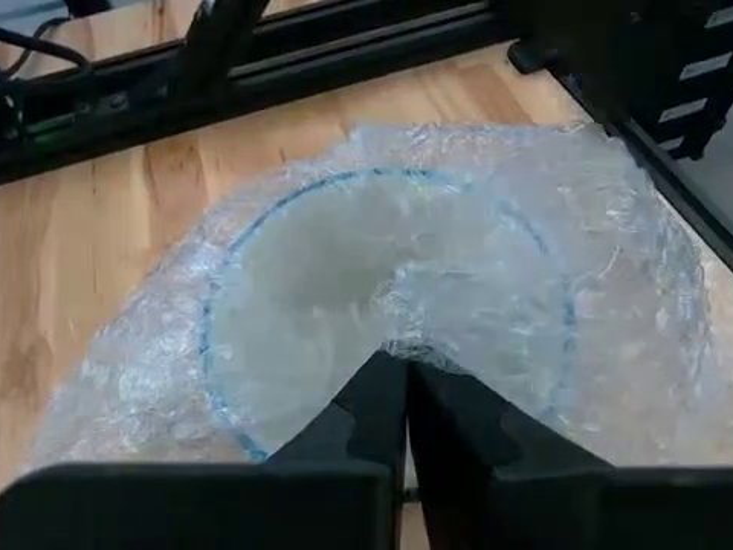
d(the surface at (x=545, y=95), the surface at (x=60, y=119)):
30.1 cm
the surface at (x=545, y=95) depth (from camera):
31.3 cm
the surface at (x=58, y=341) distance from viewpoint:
23.5 cm
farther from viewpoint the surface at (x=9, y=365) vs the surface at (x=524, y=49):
the surface at (x=524, y=49)
